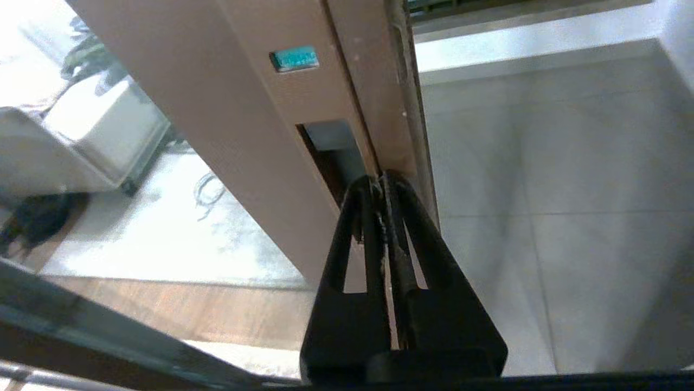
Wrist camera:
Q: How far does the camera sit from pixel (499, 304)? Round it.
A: The camera is 1.02m from pixel (499, 304).
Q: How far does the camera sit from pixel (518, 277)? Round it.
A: The camera is 1.04m from pixel (518, 277).
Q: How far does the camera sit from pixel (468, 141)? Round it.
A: The camera is 1.35m from pixel (468, 141).
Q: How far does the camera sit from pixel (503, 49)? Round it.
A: The camera is 1.52m from pixel (503, 49).
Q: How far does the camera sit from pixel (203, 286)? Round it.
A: The camera is 1.40m from pixel (203, 286).
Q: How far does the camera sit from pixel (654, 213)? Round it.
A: The camera is 1.02m from pixel (654, 213).
